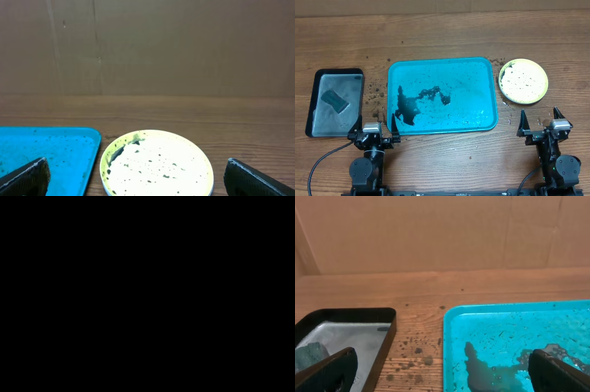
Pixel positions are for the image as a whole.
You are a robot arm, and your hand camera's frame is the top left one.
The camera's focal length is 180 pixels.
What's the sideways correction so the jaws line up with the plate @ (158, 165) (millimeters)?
The left/right displacement of the plate @ (158, 165) relative to the tool tip is 38 millimeters right.
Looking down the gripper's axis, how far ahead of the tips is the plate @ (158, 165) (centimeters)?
The along-axis distance from the fingertips to the plate @ (158, 165) works out to 17.4 centimeters.
